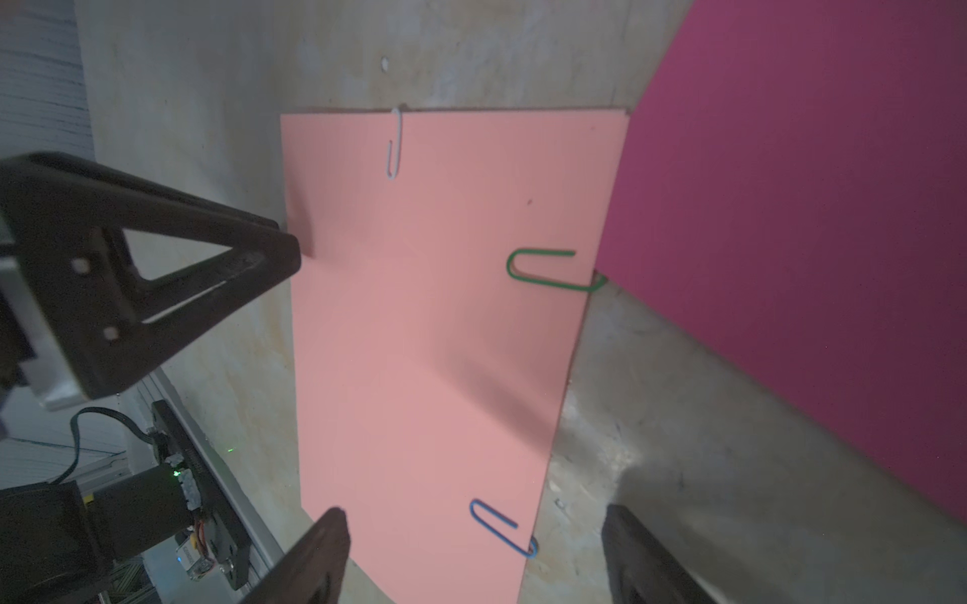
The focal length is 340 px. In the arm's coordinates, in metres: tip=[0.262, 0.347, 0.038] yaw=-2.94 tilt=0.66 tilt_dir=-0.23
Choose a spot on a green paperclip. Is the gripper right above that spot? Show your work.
Green paperclip: at (549, 272)
Going straight down, the gripper lands at: (523, 467)
Error right in the image ≈ 0.008 m
Error up in the image ≈ 0.062 m
Image right, in the arm's axes = (cos(yaw), sin(yaw)) = (cos(-2.94), sin(-2.94)) = (-0.980, -0.200)
Image up, in the arm's axes = (-sin(yaw), cos(yaw)) = (0.200, -0.980)
Move = error right × image right + error up × image up = 0.008 × (-0.980, -0.200) + 0.062 × (0.200, -0.980) = (0.005, -0.062) m
Target = tip + move = (0.262, 0.347) + (0.005, -0.062) = (0.267, 0.285) m
Length of the move = √(0.005² + (-0.062)²) = 0.062 m
Lined up (within 0.02 m)? 0.062 ≥ 0.02, so no
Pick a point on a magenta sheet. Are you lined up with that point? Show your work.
Magenta sheet: at (784, 235)
Going straight down, the gripper lands at: (523, 467)
Error right in the image ≈ 0.057 m
Error up in the image ≈ 0.071 m
Image right, in the arm's axes = (cos(yaw), sin(yaw)) = (cos(-2.94), sin(-2.94)) = (-0.980, -0.200)
Image up, in the arm's axes = (-sin(yaw), cos(yaw)) = (0.200, -0.980)
Move = error right × image right + error up × image up = 0.057 × (-0.980, -0.200) + 0.071 × (0.200, -0.980) = (-0.042, -0.081) m
Target = tip + move = (0.262, 0.347) + (-0.042, -0.081) = (0.220, 0.266) m
Length of the move = √((-0.042)² + (-0.081)²) = 0.091 m
Lined up (within 0.02 m)? 0.091 ≥ 0.02, so no
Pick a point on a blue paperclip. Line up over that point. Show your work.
Blue paperclip: at (502, 527)
Going straight down, the gripper lands at: (523, 467)
Error right in the image ≈ -0.009 m
Error up in the image ≈ -0.027 m
Image right, in the arm's axes = (cos(yaw), sin(yaw)) = (cos(-2.94), sin(-2.94)) = (-0.980, -0.200)
Image up, in the arm's axes = (-sin(yaw), cos(yaw)) = (0.200, -0.980)
Move = error right × image right + error up × image up = -0.009 × (-0.980, -0.200) + (-0.027) × (0.200, -0.980) = (0.003, 0.028) m
Target = tip + move = (0.262, 0.347) + (0.003, 0.028) = (0.265, 0.375) m
Length of the move = √(0.003² + 0.028²) = 0.028 m
Lined up before moving (within 0.02 m)? 0.028 ≥ 0.02, so no
